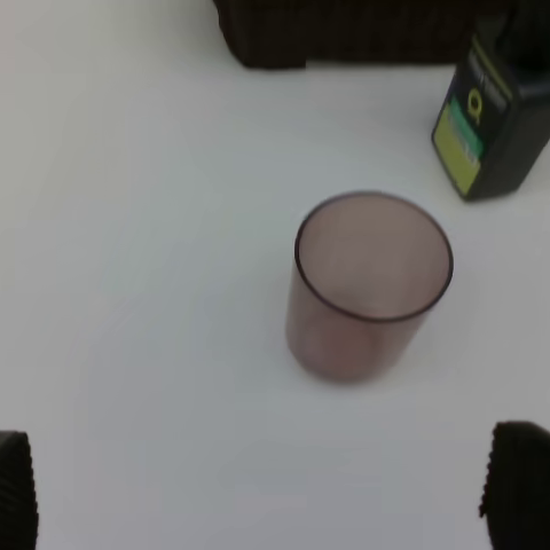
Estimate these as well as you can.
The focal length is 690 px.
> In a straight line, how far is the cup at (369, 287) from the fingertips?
I'd put it at 10.1 in.
